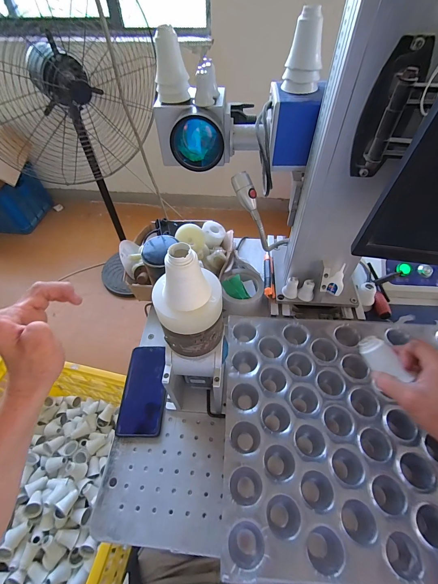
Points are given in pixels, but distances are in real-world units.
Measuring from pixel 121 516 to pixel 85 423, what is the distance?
0.835 m

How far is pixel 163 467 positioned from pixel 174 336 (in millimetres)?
259

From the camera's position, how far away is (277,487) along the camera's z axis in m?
0.369

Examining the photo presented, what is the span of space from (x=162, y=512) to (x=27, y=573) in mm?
899

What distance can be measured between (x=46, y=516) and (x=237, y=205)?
6.754 feet

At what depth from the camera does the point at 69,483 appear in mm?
957

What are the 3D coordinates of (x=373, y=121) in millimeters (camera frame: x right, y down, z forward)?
(189, -208, 332)

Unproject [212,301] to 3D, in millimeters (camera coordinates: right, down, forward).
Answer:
(-7, 11, 298)

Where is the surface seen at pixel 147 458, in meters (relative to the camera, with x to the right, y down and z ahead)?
(-0.118, 0.272, 0.443)

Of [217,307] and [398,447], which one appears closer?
[217,307]

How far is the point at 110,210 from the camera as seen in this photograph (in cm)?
143.0

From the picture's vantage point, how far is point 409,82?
285 millimetres

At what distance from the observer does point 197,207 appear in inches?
89.03

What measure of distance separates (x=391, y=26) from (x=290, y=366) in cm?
46.5

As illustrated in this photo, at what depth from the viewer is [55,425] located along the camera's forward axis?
3.752 ft

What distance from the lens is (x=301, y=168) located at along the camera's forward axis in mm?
464

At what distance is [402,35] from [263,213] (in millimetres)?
1718

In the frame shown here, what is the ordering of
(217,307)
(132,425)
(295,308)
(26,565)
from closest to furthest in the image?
1. (217,307)
2. (132,425)
3. (295,308)
4. (26,565)

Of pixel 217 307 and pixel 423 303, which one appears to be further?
pixel 423 303

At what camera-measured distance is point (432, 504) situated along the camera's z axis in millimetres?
373

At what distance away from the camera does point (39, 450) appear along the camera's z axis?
1043 millimetres

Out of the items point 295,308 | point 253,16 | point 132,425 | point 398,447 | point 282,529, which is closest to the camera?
point 282,529
